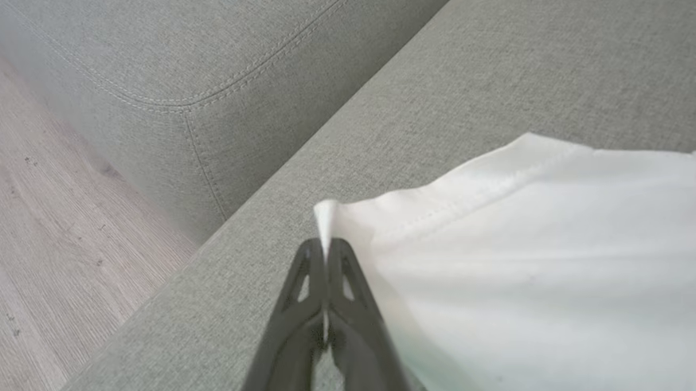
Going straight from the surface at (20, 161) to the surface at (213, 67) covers 28.7 inches.
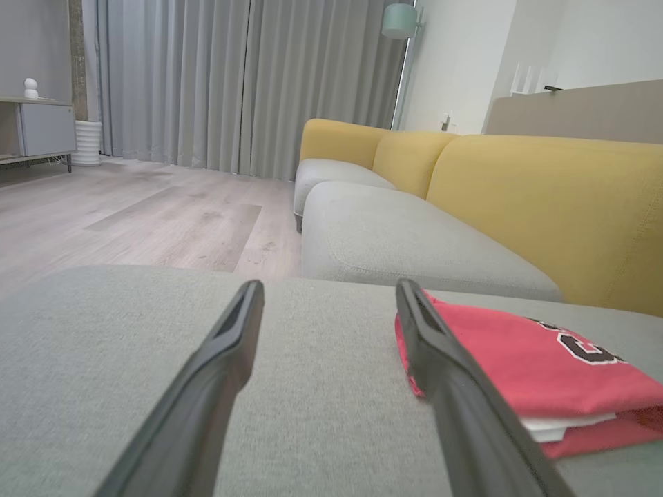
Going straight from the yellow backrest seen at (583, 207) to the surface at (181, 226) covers 64.4 inches.
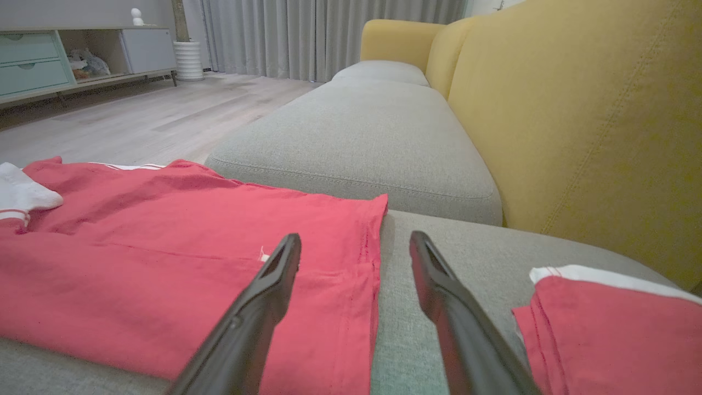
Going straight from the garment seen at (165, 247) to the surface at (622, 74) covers 19.7 inches.
